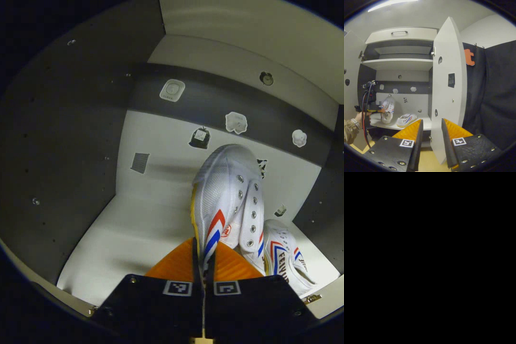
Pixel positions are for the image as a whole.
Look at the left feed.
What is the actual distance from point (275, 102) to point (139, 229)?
35.8 cm

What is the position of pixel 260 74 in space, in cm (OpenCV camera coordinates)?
(14.8, -21.0, 19.2)

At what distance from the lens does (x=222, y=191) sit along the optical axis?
130mm

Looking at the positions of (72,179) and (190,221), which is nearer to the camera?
(72,179)

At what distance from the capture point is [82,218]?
0.182 meters

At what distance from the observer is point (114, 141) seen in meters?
0.243

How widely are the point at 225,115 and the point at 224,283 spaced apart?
0.842 feet

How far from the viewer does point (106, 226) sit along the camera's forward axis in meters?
0.223

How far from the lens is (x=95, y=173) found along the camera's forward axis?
0.207 m

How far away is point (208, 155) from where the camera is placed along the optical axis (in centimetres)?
26.1

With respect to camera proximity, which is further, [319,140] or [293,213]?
[293,213]

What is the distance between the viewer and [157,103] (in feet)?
0.760

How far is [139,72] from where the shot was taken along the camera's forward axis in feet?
0.678

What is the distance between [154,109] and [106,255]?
260 mm

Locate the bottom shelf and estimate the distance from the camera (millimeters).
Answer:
[123, 239], 208 millimeters

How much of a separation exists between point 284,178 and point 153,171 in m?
0.277

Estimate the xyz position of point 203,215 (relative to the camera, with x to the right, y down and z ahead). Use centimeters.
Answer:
(2.6, 4.3, 12.4)
